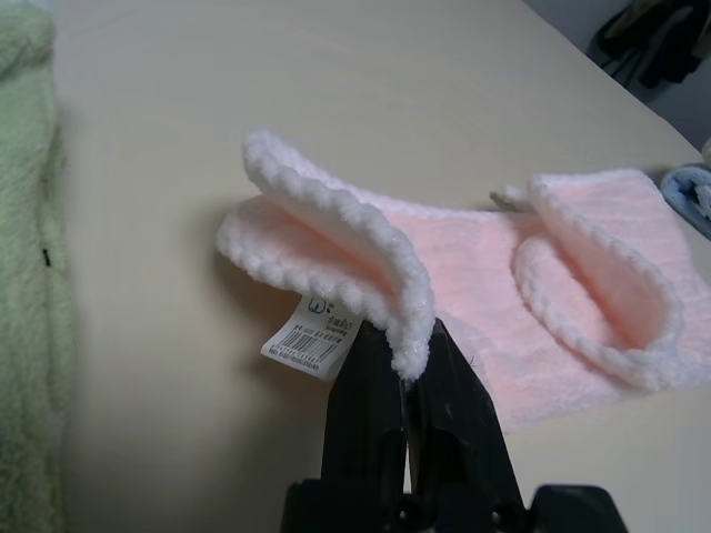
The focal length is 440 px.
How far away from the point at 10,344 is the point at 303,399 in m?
0.080

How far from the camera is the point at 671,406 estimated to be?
231 mm

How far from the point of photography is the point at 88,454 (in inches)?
4.30

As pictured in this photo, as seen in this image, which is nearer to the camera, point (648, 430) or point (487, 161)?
point (648, 430)

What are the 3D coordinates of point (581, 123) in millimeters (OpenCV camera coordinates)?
(268, -173, 519)

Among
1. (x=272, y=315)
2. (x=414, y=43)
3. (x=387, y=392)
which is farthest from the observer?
(x=414, y=43)

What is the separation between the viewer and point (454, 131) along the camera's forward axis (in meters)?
0.343

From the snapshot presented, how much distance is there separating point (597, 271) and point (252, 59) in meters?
0.235

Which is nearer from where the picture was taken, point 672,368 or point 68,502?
point 68,502

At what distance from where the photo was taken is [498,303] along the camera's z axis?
0.177 m

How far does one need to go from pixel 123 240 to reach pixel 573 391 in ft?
0.569

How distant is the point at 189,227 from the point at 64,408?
0.078 m

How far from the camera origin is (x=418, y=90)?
1.200 feet

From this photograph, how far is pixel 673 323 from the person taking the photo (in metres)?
0.160

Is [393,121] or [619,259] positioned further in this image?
[393,121]

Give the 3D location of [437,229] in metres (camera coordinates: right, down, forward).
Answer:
(0.036, -0.017, 0.193)

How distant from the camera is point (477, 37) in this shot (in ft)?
1.871

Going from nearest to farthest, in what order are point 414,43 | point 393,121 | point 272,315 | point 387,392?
1. point 387,392
2. point 272,315
3. point 393,121
4. point 414,43

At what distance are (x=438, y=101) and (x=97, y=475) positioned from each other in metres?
0.351

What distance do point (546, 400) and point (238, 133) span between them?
185 mm

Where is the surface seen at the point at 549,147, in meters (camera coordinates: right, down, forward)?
(0.185, -0.117, 0.418)

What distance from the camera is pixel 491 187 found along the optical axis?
1.009ft

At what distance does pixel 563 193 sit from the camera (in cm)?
21.7
